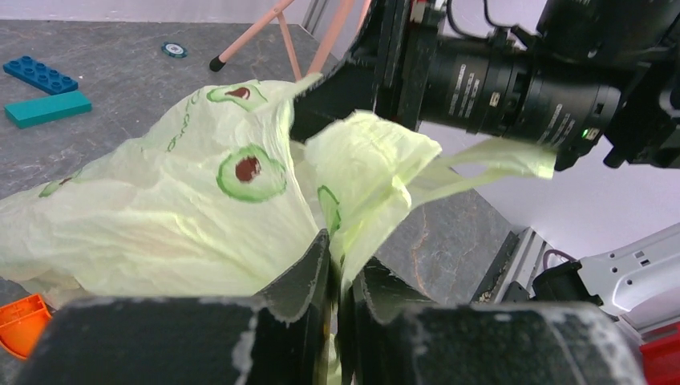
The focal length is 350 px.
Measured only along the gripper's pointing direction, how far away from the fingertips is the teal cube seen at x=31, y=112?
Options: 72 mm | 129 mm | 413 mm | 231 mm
231 mm
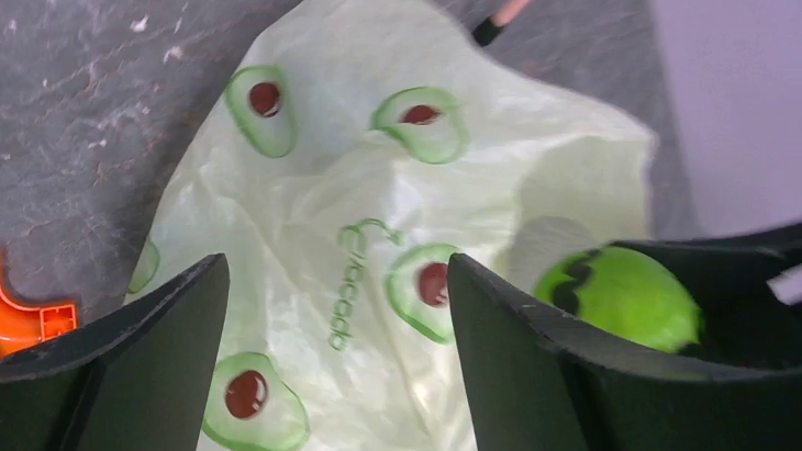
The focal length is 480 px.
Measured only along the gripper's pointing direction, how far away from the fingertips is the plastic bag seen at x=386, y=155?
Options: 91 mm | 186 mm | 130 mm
91 mm
